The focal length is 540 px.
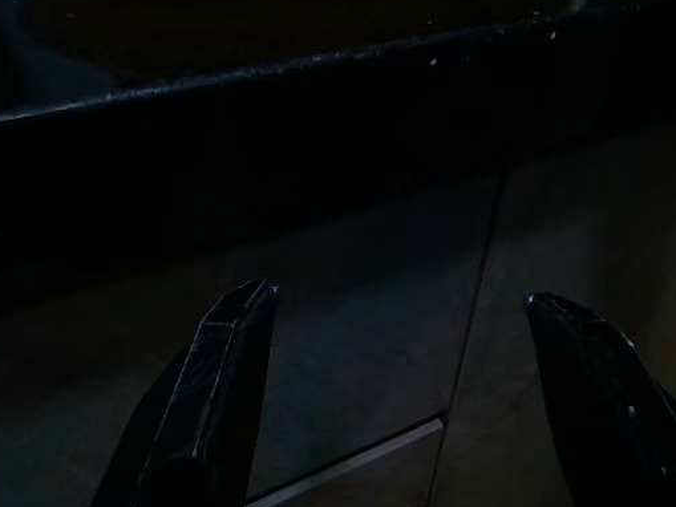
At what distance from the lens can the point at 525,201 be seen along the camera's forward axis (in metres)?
0.242

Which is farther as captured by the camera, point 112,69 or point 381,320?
point 381,320

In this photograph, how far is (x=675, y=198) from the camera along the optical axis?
302 millimetres

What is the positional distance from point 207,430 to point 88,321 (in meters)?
0.125

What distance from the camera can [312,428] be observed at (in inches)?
10.87

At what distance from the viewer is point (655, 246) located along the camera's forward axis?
32.5 cm

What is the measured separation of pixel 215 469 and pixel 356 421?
228 mm

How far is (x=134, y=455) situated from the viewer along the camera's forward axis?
71mm

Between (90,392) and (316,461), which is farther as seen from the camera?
(316,461)

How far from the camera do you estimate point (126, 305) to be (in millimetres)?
182

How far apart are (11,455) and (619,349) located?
209 millimetres

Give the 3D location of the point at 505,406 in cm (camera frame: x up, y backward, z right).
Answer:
(-10.3, -35.9, 11.3)

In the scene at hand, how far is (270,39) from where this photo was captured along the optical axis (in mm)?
149

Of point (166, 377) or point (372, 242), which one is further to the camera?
point (372, 242)

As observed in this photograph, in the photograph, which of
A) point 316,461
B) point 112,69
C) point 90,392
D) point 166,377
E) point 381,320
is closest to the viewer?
point 166,377

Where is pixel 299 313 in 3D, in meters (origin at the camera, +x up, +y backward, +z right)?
(-0.024, -0.221, -0.016)

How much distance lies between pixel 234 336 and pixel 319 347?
0.155 m

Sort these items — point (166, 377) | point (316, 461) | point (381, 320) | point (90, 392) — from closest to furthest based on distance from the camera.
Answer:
1. point (166, 377)
2. point (90, 392)
3. point (381, 320)
4. point (316, 461)

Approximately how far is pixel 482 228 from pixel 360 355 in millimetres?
83

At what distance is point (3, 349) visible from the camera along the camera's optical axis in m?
0.173

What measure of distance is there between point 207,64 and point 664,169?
0.253m

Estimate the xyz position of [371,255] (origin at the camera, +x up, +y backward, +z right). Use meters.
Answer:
(-0.001, -0.219, 0.014)

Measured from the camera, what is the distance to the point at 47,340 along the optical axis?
7.00 inches
